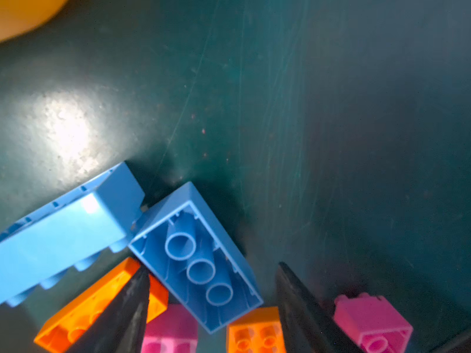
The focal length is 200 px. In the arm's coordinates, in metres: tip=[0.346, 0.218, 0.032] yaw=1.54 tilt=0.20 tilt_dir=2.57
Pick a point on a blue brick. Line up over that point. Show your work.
Blue brick: pixel (182, 243)
Spot straight below the gripper: (205, 276)
Offset right in the image ≈ -0.011 m
Offset up in the image ≈ 0.020 m
Image right, in the arm's axes = (cos(yaw), sin(yaw)) = (cos(1.54), sin(1.54)) = (0.031, 1.000)
Image up, in the arm's axes = (-sin(yaw), cos(yaw)) = (-1.000, 0.031)
Move = offset right × image right + offset up × image up = -0.011 × (0.031, 1.000) + 0.020 × (-1.000, 0.031) = (-0.020, -0.010) m
Target = tip + move = (0.346, 0.218) + (-0.020, -0.010) = (0.326, 0.208) m
Distance to move = √((-0.020)² + (-0.010)²) = 0.022 m
Lined up already (within 0.02 m)? 0.022 ≥ 0.02, so no
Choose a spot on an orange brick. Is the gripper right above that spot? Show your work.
Orange brick: pixel (64, 327)
Spot straight below the gripper: (205, 276)
Offset right in the image ≈ -0.074 m
Offset up in the image ≈ -0.031 m
Image right, in the arm's axes = (cos(yaw), sin(yaw)) = (cos(1.54), sin(1.54)) = (0.031, 1.000)
Image up, in the arm's axes = (-sin(yaw), cos(yaw)) = (-1.000, 0.031)
Move = offset right × image right + offset up × image up = -0.074 × (0.031, 1.000) + (-0.031) × (-1.000, 0.031) = (0.029, -0.075) m
Target = tip + move = (0.346, 0.218) + (0.029, -0.075) = (0.375, 0.143) m
Distance to move = √(0.029² + (-0.075)²) = 0.080 m
Lined up (within 0.02 m)? 0.080 ≥ 0.02, so no
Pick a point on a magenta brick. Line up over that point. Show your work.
Magenta brick: pixel (370, 321)
Spot straight below the gripper: (205, 276)
Offset right in the image ≈ 0.097 m
Offset up in the image ≈ -0.042 m
Image right, in the arm's axes = (cos(yaw), sin(yaw)) = (cos(1.54), sin(1.54)) = (0.031, 1.000)
Image up, in the arm's axes = (-sin(yaw), cos(yaw)) = (-1.000, 0.031)
Move = offset right × image right + offset up × image up = 0.097 × (0.031, 1.000) + (-0.042) × (-1.000, 0.031) = (0.045, 0.096) m
Target = tip + move = (0.346, 0.218) + (0.045, 0.096) = (0.391, 0.314) m
Distance to move = √(0.045² + 0.096²) = 0.106 m
Lined up already (within 0.02 m)? 0.106 ≥ 0.02, so no
